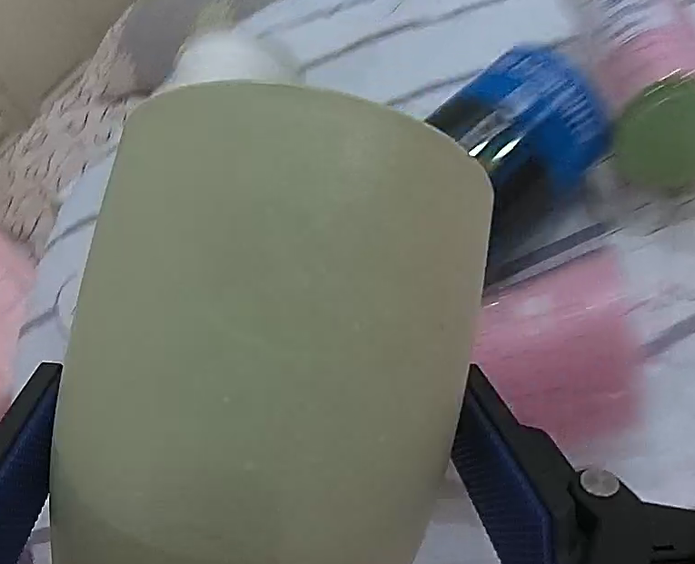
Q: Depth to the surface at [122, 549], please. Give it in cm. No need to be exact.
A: around 8 centimeters
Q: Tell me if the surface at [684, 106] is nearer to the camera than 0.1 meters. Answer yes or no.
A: no
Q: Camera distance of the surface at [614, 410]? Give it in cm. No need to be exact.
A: around 15 centimeters
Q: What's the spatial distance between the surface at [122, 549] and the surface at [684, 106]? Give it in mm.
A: around 228 millimeters
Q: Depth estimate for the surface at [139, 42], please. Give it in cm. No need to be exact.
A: around 112 centimeters
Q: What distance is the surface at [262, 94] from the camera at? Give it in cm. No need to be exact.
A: around 8 centimeters
